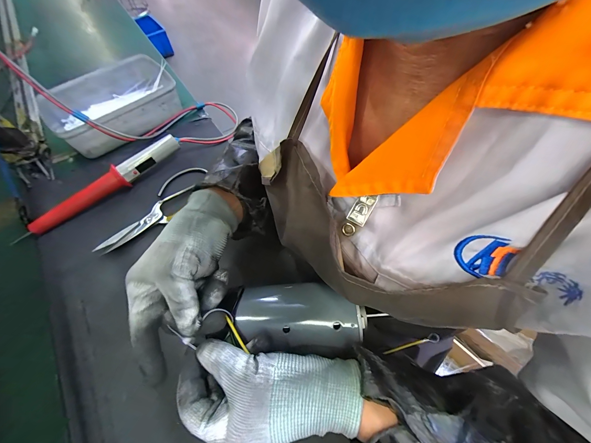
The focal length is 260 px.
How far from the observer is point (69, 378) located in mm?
300

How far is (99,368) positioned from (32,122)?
55.1 cm

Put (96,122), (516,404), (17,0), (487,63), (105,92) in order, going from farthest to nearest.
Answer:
(17,0) > (105,92) > (96,122) > (516,404) > (487,63)

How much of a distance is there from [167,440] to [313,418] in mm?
197

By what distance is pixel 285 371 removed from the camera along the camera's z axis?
189 mm

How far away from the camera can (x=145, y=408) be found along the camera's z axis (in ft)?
0.92

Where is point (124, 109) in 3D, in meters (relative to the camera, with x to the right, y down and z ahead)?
(-0.305, -0.199, 0.455)

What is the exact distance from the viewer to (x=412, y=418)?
0.17m

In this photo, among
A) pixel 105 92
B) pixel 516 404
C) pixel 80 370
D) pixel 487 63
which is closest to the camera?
pixel 487 63

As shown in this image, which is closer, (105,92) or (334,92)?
(334,92)

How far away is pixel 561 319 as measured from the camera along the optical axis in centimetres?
12.5

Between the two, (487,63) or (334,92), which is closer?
(487,63)

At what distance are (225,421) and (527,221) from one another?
0.725 ft

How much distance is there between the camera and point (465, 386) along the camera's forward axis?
207 millimetres

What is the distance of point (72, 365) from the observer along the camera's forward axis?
0.30m

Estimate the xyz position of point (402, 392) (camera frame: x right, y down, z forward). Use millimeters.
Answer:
(77, 123, 184)

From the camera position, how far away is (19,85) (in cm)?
62.3

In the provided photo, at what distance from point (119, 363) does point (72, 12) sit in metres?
1.64

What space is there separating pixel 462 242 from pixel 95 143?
0.57 metres

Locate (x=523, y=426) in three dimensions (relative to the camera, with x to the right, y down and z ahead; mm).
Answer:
(150, 135, 169)

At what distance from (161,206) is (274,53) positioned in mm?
306

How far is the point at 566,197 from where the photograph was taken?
0.11 meters

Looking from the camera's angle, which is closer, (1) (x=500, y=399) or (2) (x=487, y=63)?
(2) (x=487, y=63)
